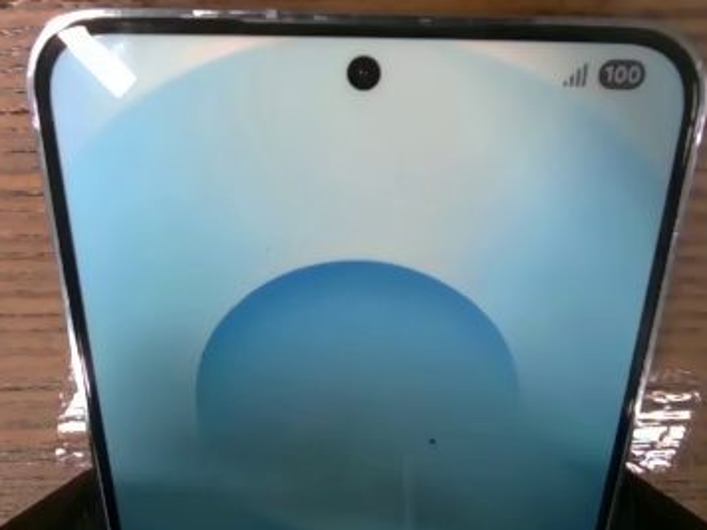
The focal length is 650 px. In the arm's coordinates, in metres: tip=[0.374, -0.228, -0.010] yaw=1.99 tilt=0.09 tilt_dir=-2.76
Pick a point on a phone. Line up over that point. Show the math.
Phone: at (368, 193)
Going straight down, the gripper lands at: (356, 501)
Offset right in the picture ≈ 0.001 m
Offset up in the picture ≈ 0.049 m
Picture right, in the arm's axes = (cos(yaw), sin(yaw)) = (cos(1.99), sin(1.99)) = (-0.407, 0.913)
Picture up, in the arm's axes = (-sin(yaw), cos(yaw)) = (-0.913, -0.407)
Move = offset right × picture right + offset up × picture up = 0.001 × (-0.407, 0.913) + 0.049 × (-0.913, -0.407) = (-0.045, -0.019) m
Target = tip + move = (0.374, -0.228) + (-0.045, -0.019) = (0.329, -0.247) m
Distance to move = √((-0.045)² + (-0.019)²) = 0.049 m
Lined up to begin with (within 0.02 m)? 0.049 ≥ 0.02, so no
